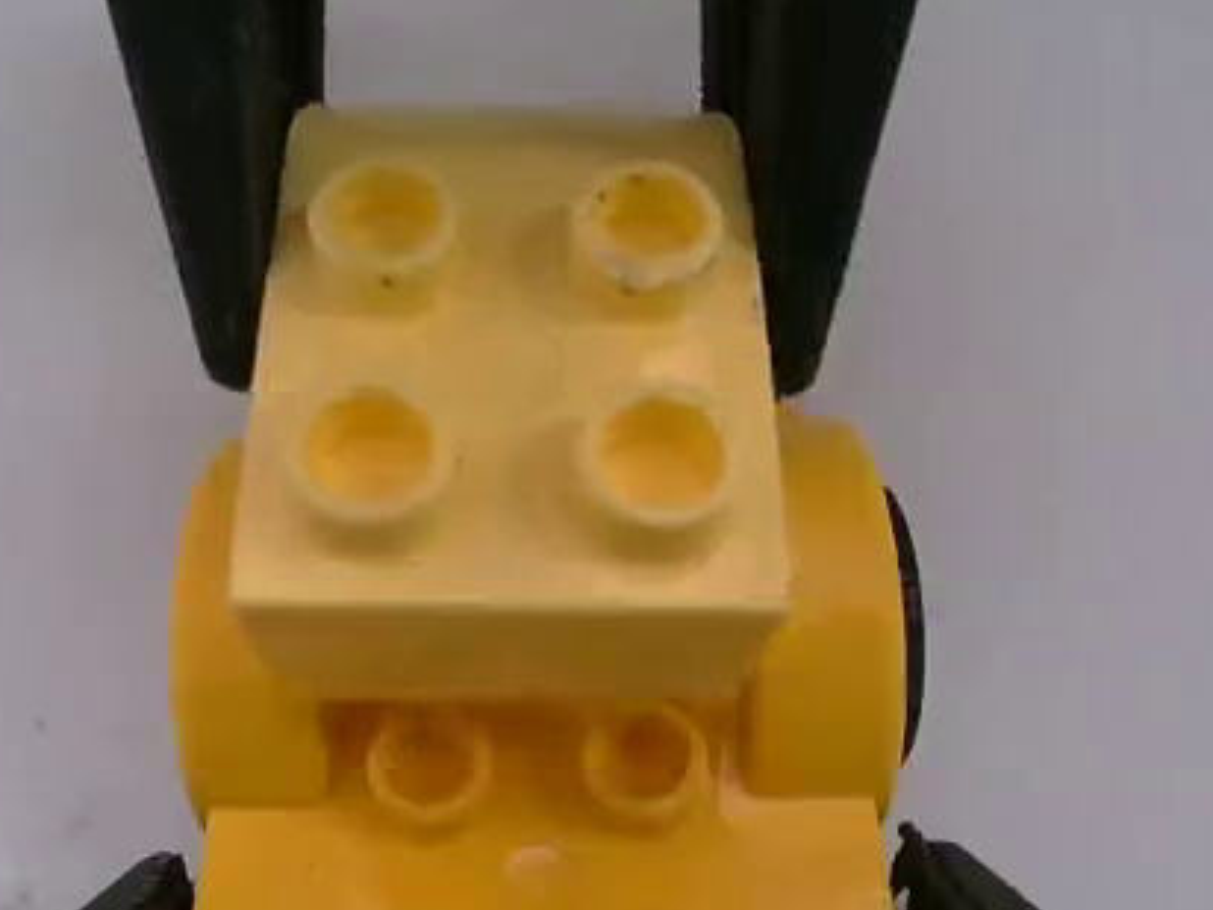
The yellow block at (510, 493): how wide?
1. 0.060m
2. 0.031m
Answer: 2
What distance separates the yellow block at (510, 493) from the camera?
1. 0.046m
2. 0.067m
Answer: 2
